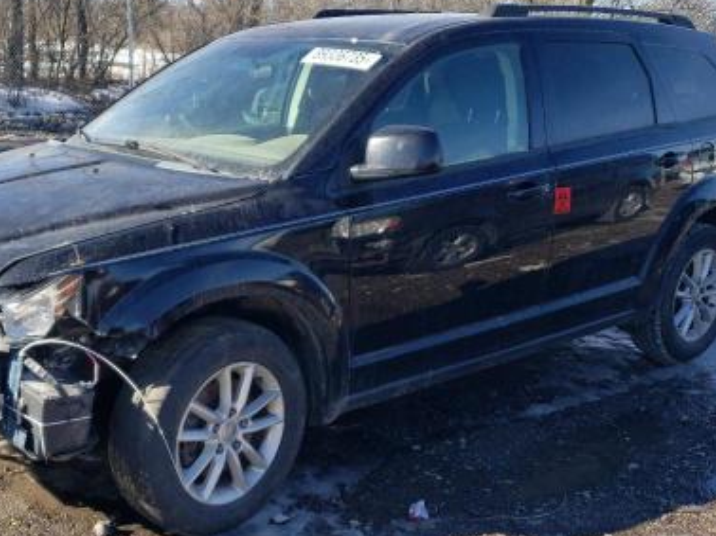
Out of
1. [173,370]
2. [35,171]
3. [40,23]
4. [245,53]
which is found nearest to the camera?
[173,370]

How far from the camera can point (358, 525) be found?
3.81 metres

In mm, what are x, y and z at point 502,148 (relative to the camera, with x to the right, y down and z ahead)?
(641, -529, 4550)

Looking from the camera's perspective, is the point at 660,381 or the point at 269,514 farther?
the point at 660,381

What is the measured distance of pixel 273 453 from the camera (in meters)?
3.77

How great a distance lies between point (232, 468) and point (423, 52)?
1906mm

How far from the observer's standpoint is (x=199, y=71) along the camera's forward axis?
190 inches

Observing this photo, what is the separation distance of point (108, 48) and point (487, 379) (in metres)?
17.9

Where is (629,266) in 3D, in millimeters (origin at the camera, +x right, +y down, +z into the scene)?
(1402, -7, 5309)

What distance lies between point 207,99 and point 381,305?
4.23 feet

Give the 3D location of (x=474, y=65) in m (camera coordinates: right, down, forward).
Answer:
(0.51, -0.90, 4.53)

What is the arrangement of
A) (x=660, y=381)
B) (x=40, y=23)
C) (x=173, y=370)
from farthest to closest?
1. (x=40, y=23)
2. (x=660, y=381)
3. (x=173, y=370)

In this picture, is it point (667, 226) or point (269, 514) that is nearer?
point (269, 514)

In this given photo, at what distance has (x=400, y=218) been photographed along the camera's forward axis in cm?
404

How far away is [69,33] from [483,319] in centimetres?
1875

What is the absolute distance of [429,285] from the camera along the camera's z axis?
421cm

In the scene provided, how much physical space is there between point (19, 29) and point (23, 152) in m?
17.4

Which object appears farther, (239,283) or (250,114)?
(250,114)

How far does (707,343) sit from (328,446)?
2670mm

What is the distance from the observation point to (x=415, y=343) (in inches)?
167

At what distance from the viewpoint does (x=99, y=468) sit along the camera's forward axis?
4.07 m

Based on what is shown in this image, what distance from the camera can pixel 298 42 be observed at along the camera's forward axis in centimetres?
460

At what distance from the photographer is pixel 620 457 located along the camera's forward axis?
180 inches
